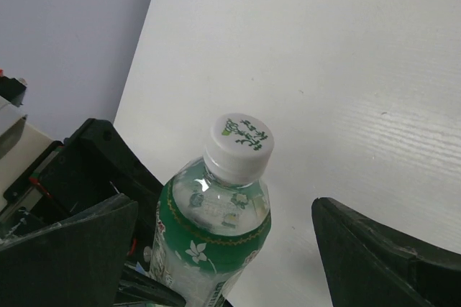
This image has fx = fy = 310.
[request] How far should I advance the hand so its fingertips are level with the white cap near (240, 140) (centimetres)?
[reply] 1.0
